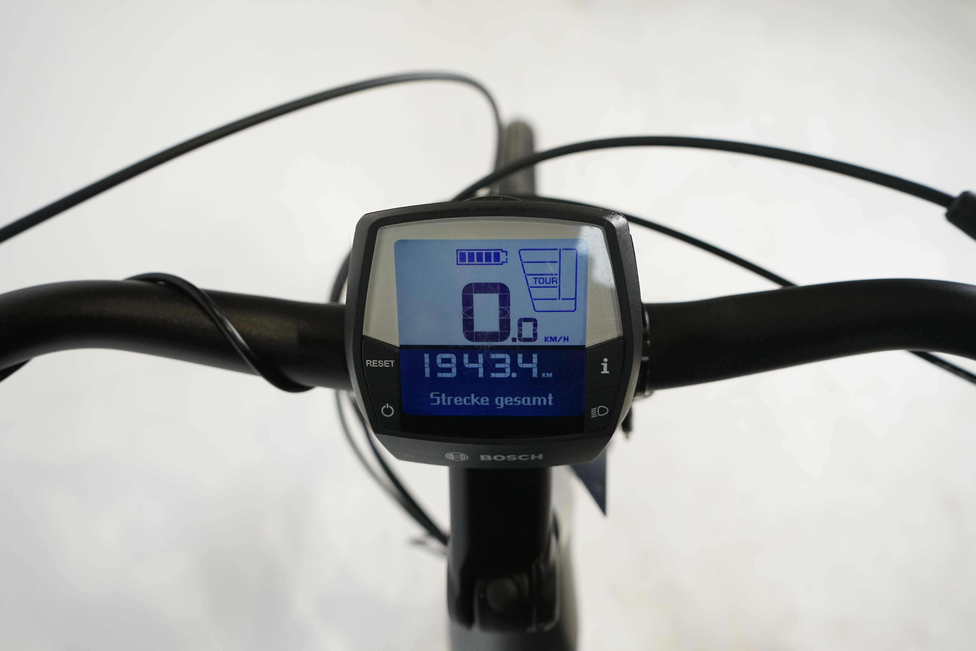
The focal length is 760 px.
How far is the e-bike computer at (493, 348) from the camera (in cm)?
25.1
